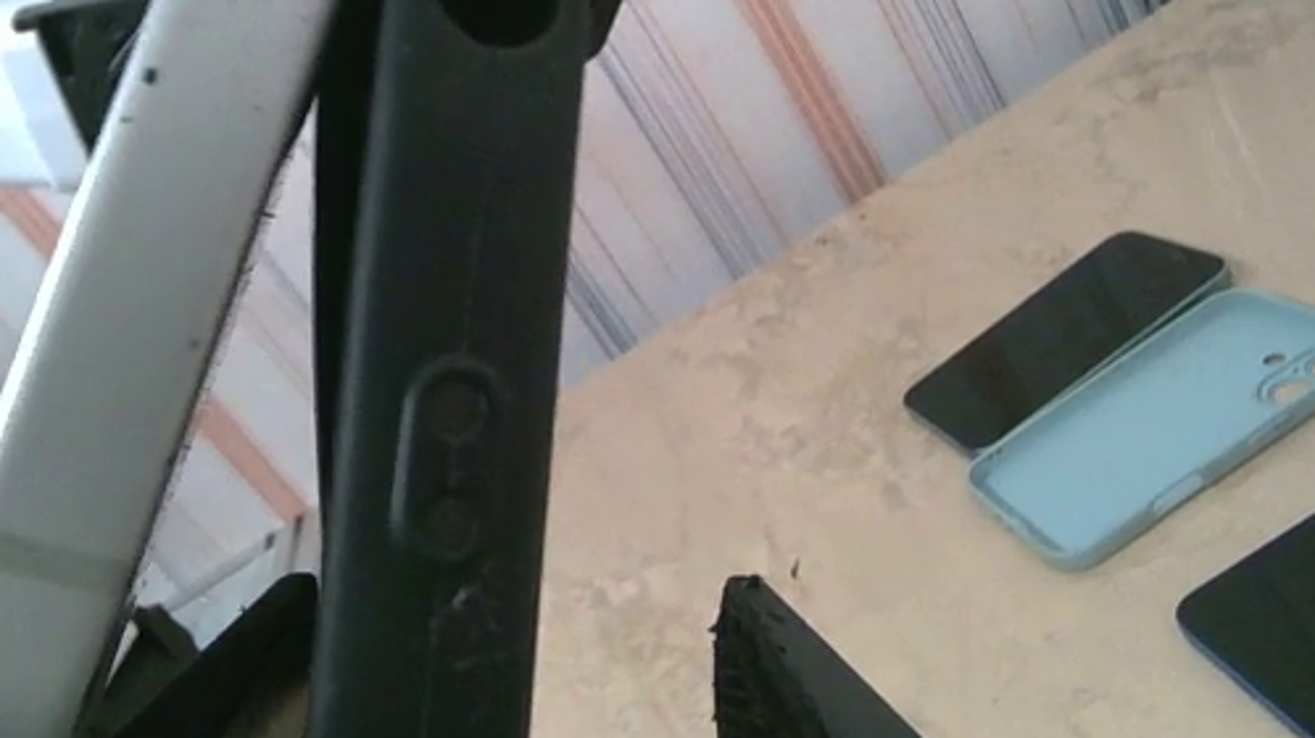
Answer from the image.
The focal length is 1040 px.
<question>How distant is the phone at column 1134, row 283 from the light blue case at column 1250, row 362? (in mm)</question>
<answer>77 millimetres</answer>
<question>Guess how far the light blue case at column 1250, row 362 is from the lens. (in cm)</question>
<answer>42.4 centimetres</answer>
